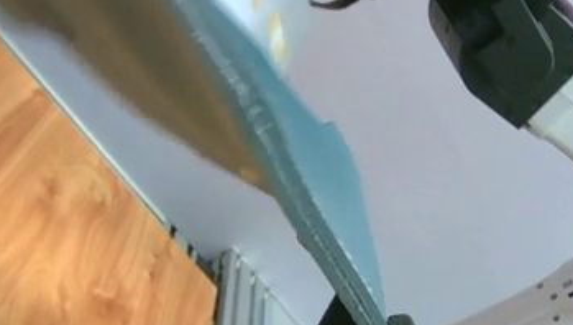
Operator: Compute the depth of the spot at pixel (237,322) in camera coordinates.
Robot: 75.1 cm
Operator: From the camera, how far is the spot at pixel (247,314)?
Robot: 78.3 cm
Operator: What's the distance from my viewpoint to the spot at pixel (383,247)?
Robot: 85.5 cm
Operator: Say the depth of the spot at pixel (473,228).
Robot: 83.6 cm
